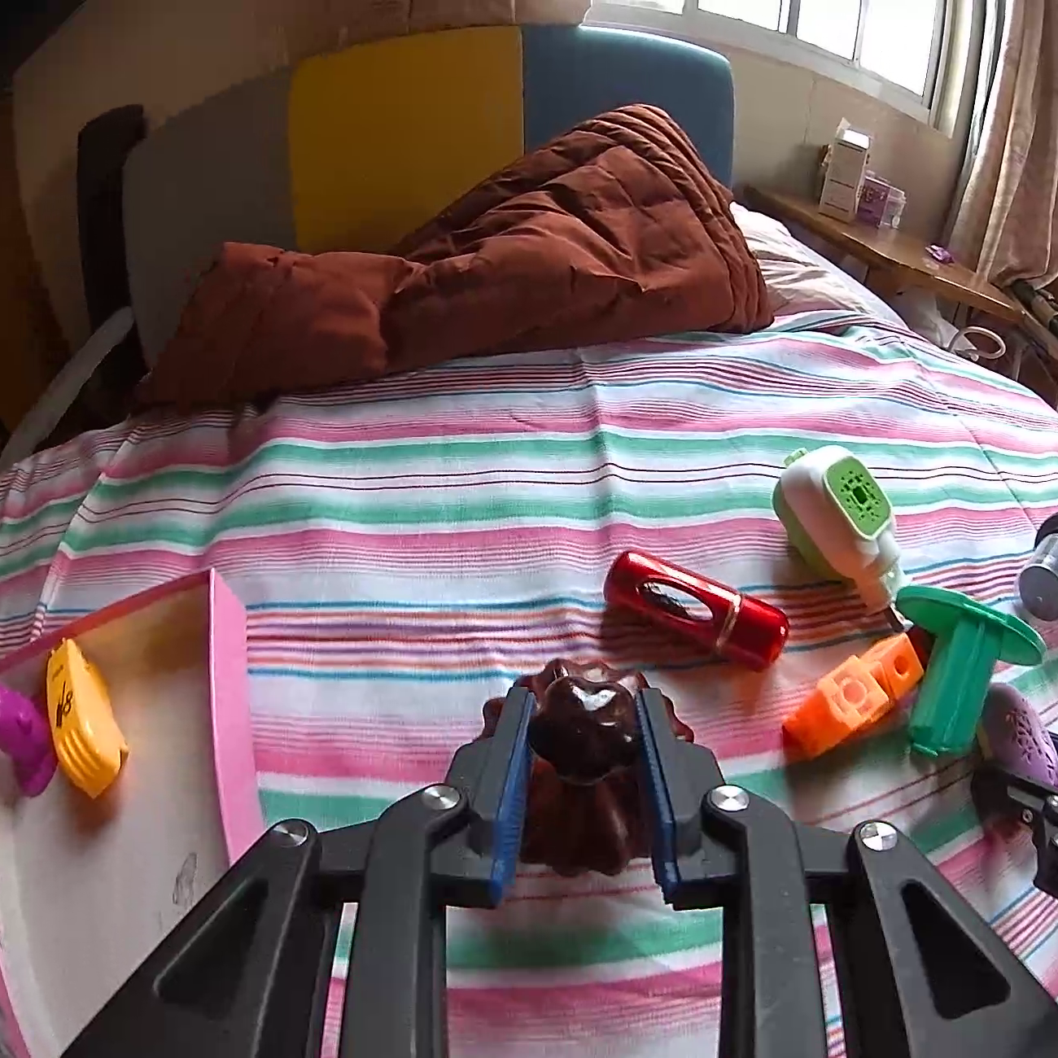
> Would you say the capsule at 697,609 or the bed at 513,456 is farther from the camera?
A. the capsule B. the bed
B
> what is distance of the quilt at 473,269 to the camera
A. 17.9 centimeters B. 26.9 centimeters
B
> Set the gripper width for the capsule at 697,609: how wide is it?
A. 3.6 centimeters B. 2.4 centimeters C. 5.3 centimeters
B
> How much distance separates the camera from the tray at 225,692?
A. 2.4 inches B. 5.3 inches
B
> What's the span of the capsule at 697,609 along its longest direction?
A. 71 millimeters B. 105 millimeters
A
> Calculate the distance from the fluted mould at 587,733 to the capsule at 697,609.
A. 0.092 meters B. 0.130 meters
A
